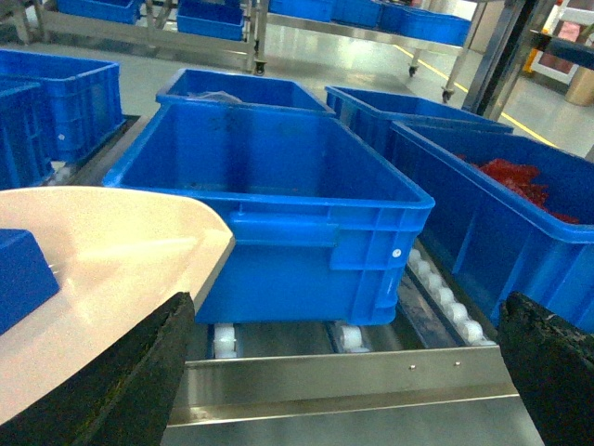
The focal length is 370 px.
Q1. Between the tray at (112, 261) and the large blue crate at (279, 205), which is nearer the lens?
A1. The tray.

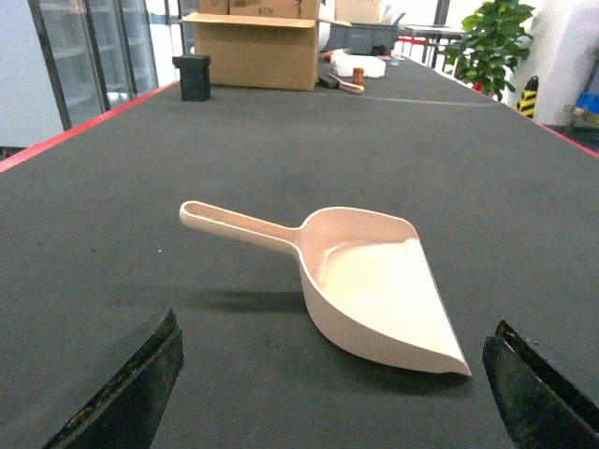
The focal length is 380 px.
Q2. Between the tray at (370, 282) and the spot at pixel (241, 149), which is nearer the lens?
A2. The tray at (370, 282).

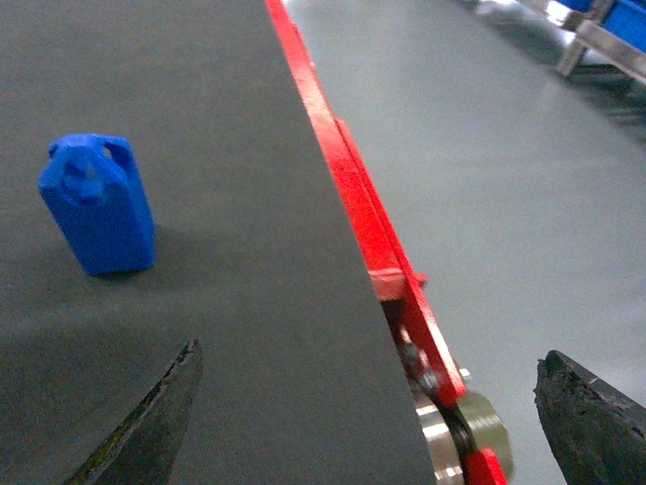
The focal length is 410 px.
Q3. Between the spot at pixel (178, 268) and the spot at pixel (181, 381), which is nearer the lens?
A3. The spot at pixel (181, 381).

